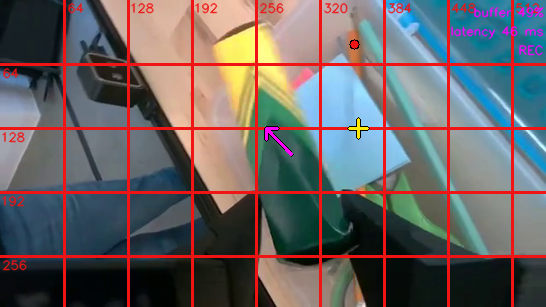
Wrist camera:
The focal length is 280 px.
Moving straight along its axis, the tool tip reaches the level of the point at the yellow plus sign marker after 2.3 in.
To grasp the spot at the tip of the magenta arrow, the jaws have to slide left.
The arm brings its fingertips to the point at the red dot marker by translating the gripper 1.5 in to the right, 2.3 in up and 3.7 in forward.
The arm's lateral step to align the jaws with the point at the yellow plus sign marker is 1.4 in to the right.
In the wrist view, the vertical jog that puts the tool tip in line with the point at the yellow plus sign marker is 0.6 in up.
